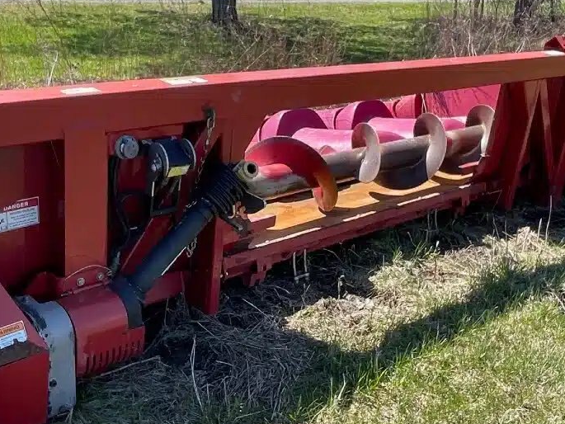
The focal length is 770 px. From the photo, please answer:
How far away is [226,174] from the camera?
109 inches

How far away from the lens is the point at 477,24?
869 centimetres

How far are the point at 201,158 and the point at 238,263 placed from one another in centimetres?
59

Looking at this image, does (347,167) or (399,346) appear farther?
(347,167)

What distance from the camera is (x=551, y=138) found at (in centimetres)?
450

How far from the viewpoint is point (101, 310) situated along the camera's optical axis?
2489 mm

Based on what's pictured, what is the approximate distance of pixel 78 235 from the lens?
2.47 metres

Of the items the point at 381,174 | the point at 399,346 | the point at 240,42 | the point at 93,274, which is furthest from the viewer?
the point at 240,42

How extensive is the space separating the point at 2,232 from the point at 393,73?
1.63m

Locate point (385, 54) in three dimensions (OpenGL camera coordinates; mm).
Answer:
(1510, 2314, -11358)

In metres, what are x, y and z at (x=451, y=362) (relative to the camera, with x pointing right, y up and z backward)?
(0.65, -0.57, -2.95)

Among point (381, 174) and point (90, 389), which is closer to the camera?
point (90, 389)

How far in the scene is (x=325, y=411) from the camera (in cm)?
262

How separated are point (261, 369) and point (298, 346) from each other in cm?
23

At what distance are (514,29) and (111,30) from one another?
16.6 feet

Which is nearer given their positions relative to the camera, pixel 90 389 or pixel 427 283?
pixel 90 389

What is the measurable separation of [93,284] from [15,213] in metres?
0.34

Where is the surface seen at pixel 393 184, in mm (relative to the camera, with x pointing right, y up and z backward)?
(612, 152, -4257)

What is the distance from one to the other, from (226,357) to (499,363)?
1.04 meters

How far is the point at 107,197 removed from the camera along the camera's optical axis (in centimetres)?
254

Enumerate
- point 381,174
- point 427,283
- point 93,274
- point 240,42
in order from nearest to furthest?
1. point 93,274
2. point 427,283
3. point 381,174
4. point 240,42

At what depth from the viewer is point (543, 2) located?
9.48 meters

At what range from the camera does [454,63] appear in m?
3.39
